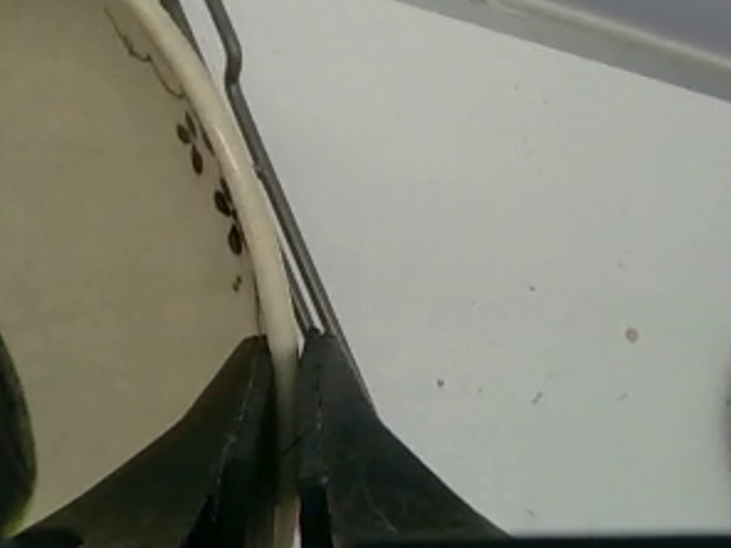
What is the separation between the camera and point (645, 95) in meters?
0.53

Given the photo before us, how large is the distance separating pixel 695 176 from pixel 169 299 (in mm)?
398

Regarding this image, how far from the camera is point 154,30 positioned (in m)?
0.15

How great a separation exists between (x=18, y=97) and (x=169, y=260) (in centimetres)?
4.9

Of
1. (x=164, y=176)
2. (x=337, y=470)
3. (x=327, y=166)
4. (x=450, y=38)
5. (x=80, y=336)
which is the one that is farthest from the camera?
(x=450, y=38)

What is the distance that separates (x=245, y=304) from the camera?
16.5 centimetres

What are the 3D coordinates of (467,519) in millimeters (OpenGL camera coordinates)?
(8, -20, -81)

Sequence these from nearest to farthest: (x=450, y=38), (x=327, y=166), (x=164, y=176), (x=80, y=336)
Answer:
(x=164, y=176) < (x=80, y=336) < (x=327, y=166) < (x=450, y=38)

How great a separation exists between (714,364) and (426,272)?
0.501 ft

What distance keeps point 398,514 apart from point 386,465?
1.3cm

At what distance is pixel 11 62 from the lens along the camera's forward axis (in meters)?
0.19

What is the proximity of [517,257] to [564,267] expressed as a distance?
0.081 ft

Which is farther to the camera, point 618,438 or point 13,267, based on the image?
point 618,438

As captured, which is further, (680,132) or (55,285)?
(680,132)

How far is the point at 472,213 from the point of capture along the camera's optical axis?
45.7 centimetres

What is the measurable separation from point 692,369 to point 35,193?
0.36 meters

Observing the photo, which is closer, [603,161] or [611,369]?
[611,369]

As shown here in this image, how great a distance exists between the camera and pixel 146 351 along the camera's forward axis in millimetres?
188

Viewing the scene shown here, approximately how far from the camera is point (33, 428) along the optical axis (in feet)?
0.70

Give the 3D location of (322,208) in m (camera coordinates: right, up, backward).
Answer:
(-0.019, 0.029, -0.429)

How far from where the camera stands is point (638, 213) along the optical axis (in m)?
0.49

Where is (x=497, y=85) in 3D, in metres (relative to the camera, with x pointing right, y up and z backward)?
(0.066, 0.095, -0.490)

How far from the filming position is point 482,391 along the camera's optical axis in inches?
16.76
